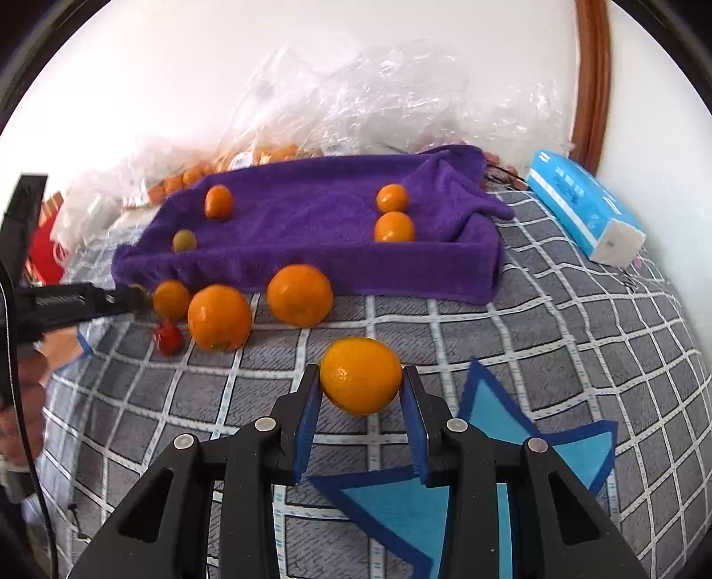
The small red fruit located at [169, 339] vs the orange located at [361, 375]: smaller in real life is the small red fruit.
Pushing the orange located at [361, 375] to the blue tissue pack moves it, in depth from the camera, farther
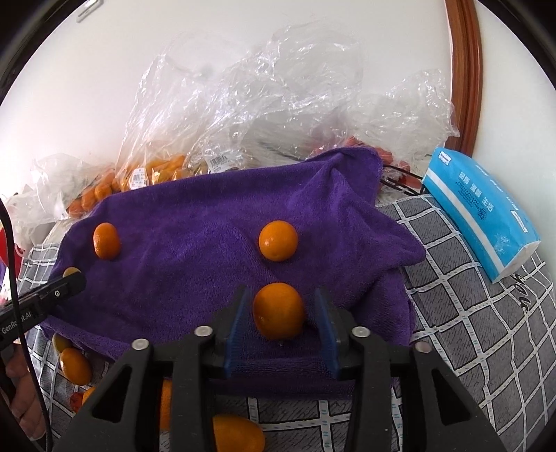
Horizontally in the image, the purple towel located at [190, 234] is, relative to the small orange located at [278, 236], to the left.
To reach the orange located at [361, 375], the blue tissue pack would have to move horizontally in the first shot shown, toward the left.
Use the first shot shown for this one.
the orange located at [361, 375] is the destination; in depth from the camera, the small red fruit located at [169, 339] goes closer
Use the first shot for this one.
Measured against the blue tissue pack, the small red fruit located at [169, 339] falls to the left in the image.
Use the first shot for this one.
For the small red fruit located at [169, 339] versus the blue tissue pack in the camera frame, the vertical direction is down.
